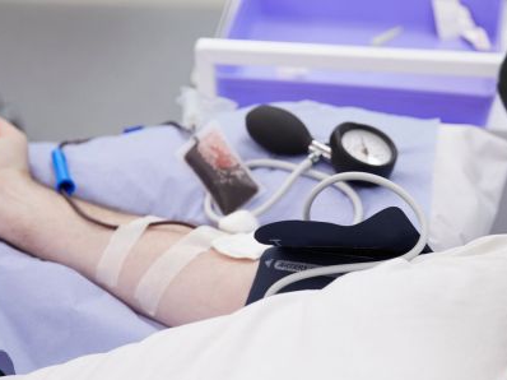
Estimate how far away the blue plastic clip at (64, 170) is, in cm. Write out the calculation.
Edges: (54, 147), (70, 195)
Actual span ≈ 7.2 cm
Apparent span = √((70 − 54)² + (195 − 147)²) = 51 px
Focal length ≈ 970 px
Distance from the camera = focal length × actual span / apparent span = 970 × 7.2 / 51 = 136.9 cm
